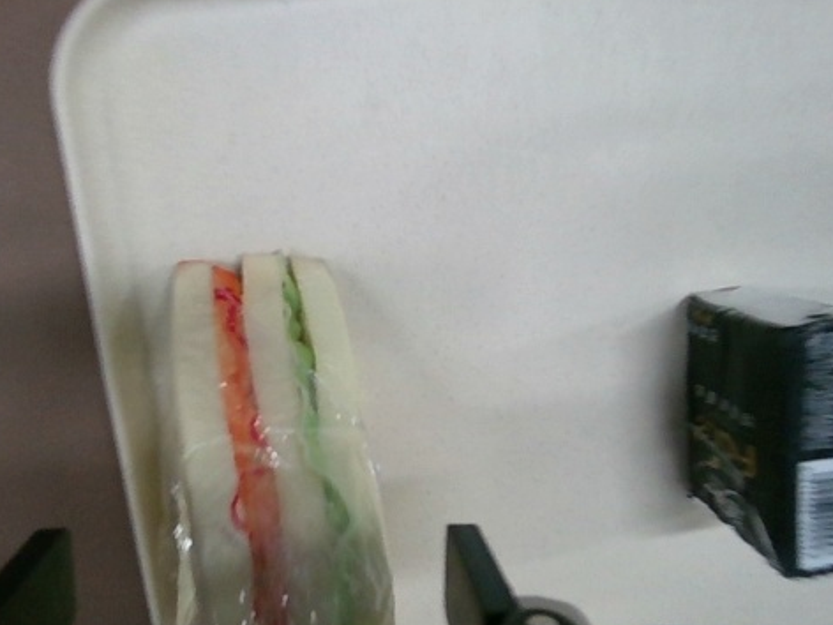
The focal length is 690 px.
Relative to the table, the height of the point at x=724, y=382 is 2.7 cm.
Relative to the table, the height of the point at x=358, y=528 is 7.0 cm.
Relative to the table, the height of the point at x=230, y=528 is 7.1 cm.
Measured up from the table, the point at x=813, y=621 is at 0.0 cm.
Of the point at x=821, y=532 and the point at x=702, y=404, the point at x=821, y=532 is higher.
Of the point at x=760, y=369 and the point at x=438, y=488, the point at x=438, y=488 is lower.
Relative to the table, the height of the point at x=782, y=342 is 4.9 cm.
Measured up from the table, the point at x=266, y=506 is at 6.8 cm.
